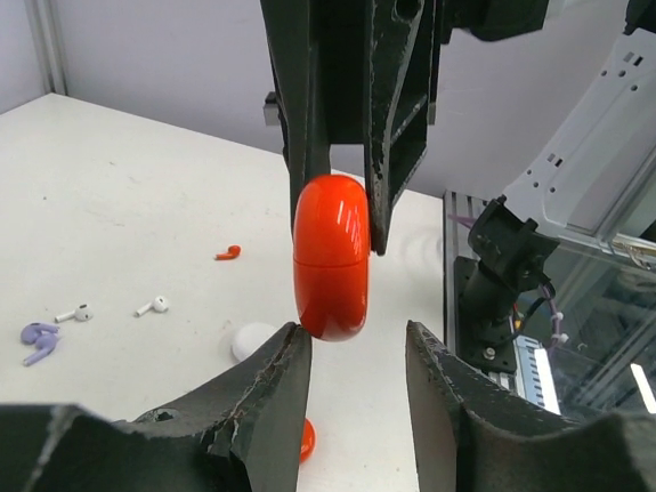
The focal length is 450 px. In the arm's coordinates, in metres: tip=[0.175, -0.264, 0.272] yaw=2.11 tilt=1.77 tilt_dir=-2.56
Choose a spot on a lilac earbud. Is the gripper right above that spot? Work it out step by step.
Lilac earbud: pixel (37, 337)
Going straight down, the gripper lands at: (356, 332)
Offset right in the image ~ -0.251 m
Offset up in the image ~ 0.167 m
Image right, in the arm's axes = (cos(yaw), sin(yaw)) = (cos(2.11), sin(2.11)) = (-0.513, 0.858)
Image up, in the arm's axes = (-sin(yaw), cos(yaw)) = (-0.858, -0.513)
Move = offset right * image right + offset up * image up = -0.251 * (-0.513, 0.858) + 0.167 * (-0.858, -0.513) = (-0.015, -0.301) m
Target = tip + move = (0.175, -0.264) + (-0.015, -0.301) = (0.160, -0.565) m
Length of the move = sqrt((-0.015)**2 + (-0.301)**2) = 0.301 m
Lined up (within 0.02 m)? 0.301 >= 0.02, so no
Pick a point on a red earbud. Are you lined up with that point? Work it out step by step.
Red earbud: pixel (227, 252)
Going straight down, the gripper lands at: (356, 332)
Offset right in the image ~ -0.121 m
Offset up in the image ~ 0.339 m
Image right, in the arm's axes = (cos(yaw), sin(yaw)) = (cos(2.11), sin(2.11)) = (-0.513, 0.858)
Image up, in the arm's axes = (-sin(yaw), cos(yaw)) = (-0.858, -0.513)
Move = offset right * image right + offset up * image up = -0.121 * (-0.513, 0.858) + 0.339 * (-0.858, -0.513) = (-0.229, -0.278) m
Target = tip + move = (0.175, -0.264) + (-0.229, -0.278) = (-0.054, -0.542) m
Length of the move = sqrt((-0.229)**2 + (-0.278)**2) = 0.360 m
Lined up (within 0.02 m)? 0.360 >= 0.02, so no
